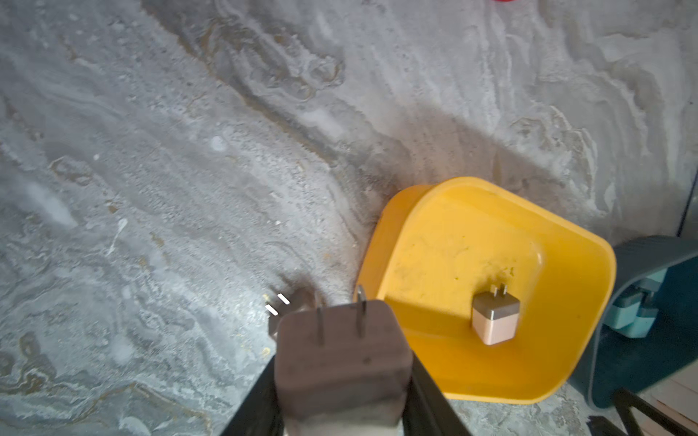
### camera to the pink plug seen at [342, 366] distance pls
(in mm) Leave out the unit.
66

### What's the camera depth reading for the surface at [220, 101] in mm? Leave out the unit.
175

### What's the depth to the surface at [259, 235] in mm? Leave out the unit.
201

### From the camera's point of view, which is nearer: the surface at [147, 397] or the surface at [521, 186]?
surface at [147, 397]

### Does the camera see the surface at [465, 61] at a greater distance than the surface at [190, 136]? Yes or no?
Yes

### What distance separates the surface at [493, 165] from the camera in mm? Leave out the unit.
248

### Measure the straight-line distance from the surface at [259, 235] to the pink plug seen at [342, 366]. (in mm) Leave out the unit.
154

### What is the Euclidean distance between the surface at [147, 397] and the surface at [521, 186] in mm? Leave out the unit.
400

